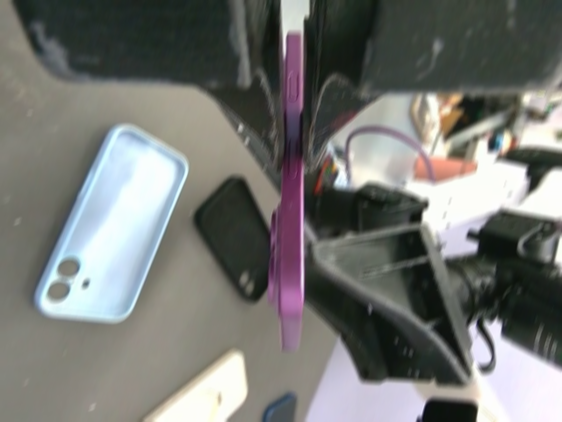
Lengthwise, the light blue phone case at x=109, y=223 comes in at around one hundred fifty-three millimetres.
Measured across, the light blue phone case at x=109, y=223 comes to seventy-eight millimetres.
